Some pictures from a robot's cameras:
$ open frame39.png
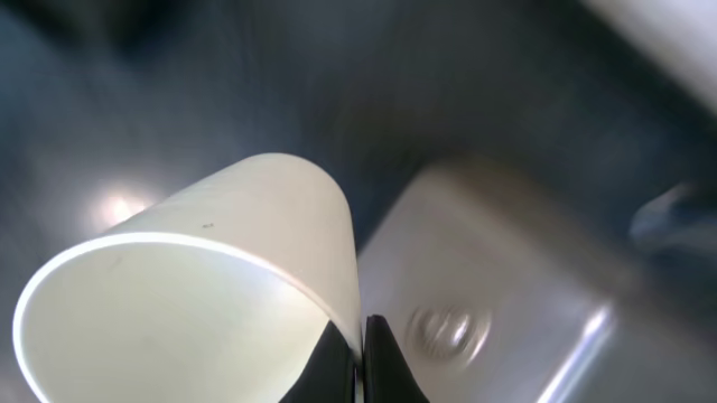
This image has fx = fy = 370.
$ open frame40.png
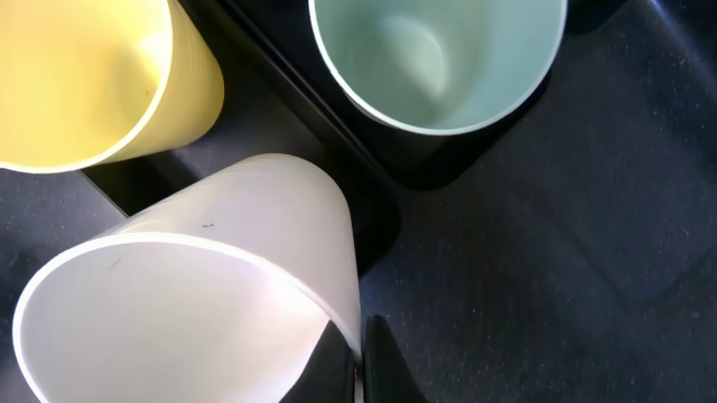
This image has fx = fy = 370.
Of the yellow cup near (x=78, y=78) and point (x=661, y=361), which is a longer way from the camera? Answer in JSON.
{"value": "point (x=661, y=361)"}

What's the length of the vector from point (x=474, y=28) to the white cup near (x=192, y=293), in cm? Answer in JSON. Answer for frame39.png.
{"value_cm": 32.4}

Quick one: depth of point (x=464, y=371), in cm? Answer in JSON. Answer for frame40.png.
{"value_cm": 21.5}

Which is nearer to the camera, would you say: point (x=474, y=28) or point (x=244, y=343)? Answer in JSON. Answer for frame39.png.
{"value": "point (x=244, y=343)"}

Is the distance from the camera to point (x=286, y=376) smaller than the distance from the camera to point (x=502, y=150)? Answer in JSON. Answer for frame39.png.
{"value": true}

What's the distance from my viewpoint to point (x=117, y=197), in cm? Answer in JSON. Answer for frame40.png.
{"value_cm": 18.8}

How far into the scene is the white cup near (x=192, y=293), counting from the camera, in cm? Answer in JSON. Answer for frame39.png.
{"value_cm": 10.9}

